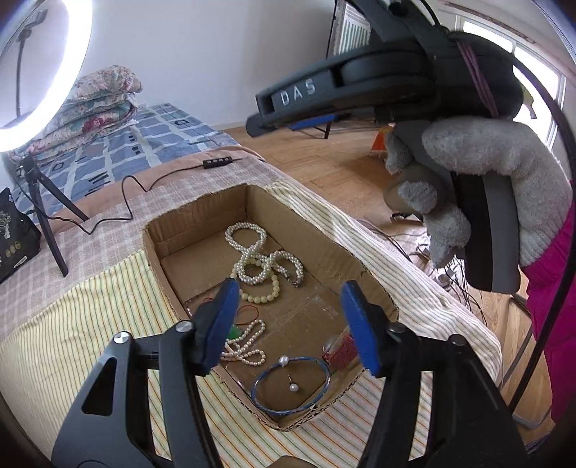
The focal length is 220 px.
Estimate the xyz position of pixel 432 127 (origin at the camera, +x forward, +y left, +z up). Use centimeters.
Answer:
(7.2, -6.0, 4.2)

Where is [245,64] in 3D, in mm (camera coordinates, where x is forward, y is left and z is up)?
(1354, 334, 1252)

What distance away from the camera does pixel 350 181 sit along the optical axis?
1187mm

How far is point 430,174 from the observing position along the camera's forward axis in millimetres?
95

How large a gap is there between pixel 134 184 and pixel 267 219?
0.32 meters

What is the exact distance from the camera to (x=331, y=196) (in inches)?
41.10

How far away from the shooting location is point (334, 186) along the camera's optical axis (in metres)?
1.12

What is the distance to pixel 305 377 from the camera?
0.18m

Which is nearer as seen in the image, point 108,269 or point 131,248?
point 108,269

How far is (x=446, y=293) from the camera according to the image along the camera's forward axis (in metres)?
0.29

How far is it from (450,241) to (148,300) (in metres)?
0.29

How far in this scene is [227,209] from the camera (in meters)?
0.31

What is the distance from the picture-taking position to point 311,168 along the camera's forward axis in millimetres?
1243

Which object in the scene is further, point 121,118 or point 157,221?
point 121,118

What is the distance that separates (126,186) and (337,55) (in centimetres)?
48.9

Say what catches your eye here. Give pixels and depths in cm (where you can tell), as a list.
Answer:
- cream bead bracelet (265, 293)
- open cardboard box (202, 211): 27.9 cm
- small red box (340, 355): 16.2 cm
- long white pearl necklace (252, 252)
- small pearl strand (245, 346)
- blue bangle (292, 389)

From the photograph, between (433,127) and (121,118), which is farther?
(121,118)

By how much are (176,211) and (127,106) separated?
2.959 ft
